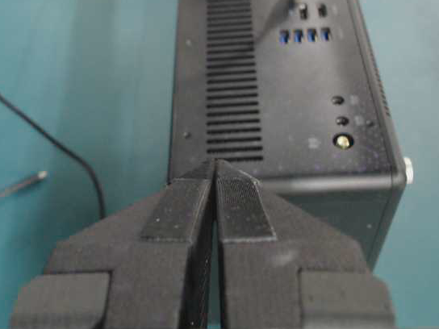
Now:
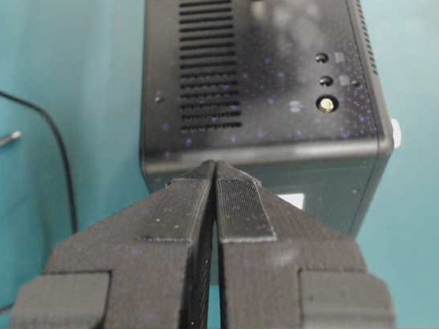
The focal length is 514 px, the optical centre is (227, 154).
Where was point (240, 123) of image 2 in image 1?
[262, 157]
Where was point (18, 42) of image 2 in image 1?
[48, 90]
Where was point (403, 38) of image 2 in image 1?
[415, 93]
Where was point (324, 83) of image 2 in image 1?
[341, 123]
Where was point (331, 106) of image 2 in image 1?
[347, 144]
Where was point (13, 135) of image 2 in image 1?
[39, 175]
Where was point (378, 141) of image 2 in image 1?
[392, 176]
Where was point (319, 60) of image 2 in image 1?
[336, 102]
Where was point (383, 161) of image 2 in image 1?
[397, 196]
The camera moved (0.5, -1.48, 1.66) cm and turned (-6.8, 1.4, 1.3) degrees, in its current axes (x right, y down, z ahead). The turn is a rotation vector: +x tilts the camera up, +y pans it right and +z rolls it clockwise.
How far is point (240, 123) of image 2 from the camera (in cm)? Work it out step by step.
Same point in image 1: (262, 157)
Lens distortion: small
Corrected for the turn = (262, 157) rotated by (6.8, -1.4, -1.3) degrees = (249, 95)
Parallax in y = 95 - 123 = -28 px
Pixels from centre = 95 - 154 = -59 px
Depth = (focal length * move down - pixels from centre * move ahead) / parallax = (514 * (-1.48) - (-59) * 1.66) / (-28) = (-760.72 - (-97.94)) / (-28) = -662.78 / (-28) = 23.7 cm
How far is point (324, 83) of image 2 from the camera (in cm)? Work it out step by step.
Same point in image 1: (341, 123)
Lens distortion: small
Corrected for the turn = (341, 123) rotated by (6.8, -1.4, -1.3) degrees = (328, 59)
Parallax in y = 59 - 83 = -24 px
Pixels from centre = 59 - 154 = -95 px
Depth = (focal length * move down - pixels from centre * move ahead) / parallax = (514 * (-1.48) - (-95) * 1.66) / (-24) = (-760.72 - (-157.7)) / (-24) = -603.02 / (-24) = 25.1 cm
